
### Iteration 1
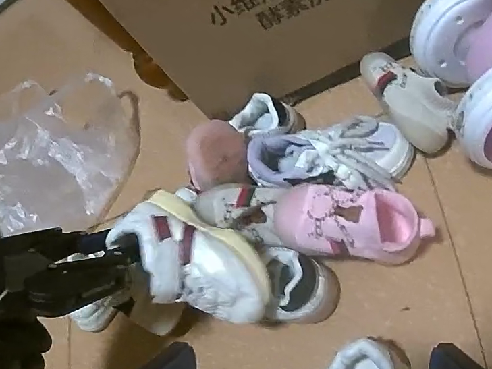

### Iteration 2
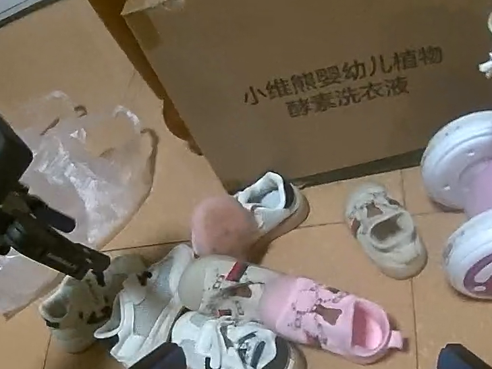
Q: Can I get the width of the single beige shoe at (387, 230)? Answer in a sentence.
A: It's about 6.5 cm across.
